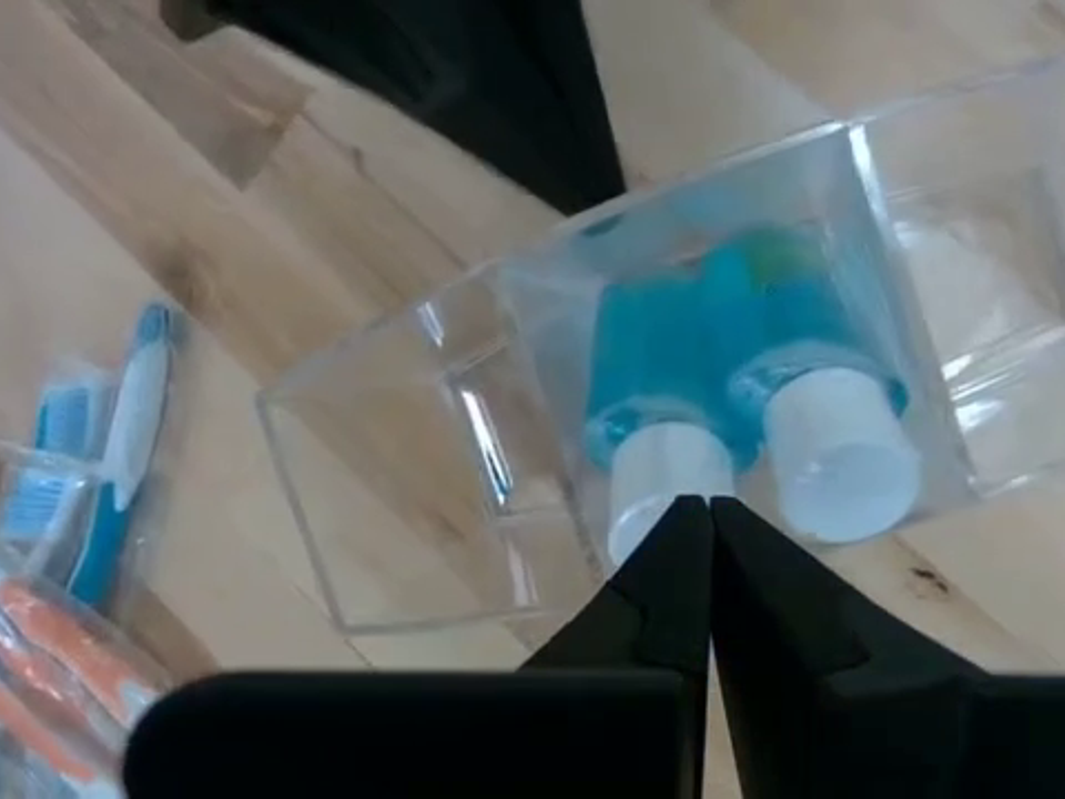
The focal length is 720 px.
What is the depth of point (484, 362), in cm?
21.9
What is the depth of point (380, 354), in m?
0.23
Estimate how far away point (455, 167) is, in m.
0.21
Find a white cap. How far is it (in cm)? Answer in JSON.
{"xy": [844, 456], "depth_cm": 11.1}
